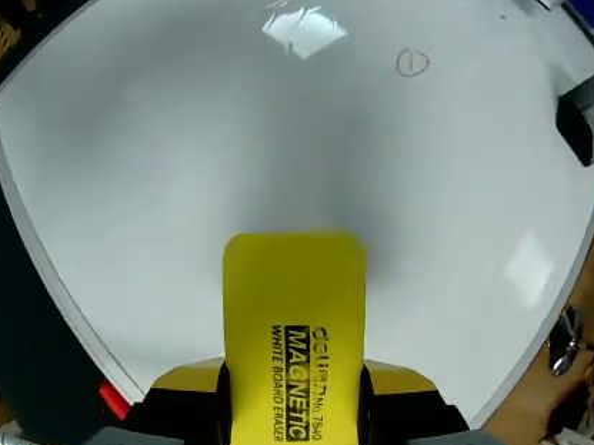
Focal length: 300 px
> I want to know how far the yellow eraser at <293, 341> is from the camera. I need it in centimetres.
9.9 cm
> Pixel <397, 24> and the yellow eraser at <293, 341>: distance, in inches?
11.1 in
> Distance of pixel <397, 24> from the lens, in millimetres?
231 mm
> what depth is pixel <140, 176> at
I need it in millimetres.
192 mm
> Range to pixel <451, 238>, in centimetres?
20.2 cm
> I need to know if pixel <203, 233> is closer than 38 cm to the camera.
yes
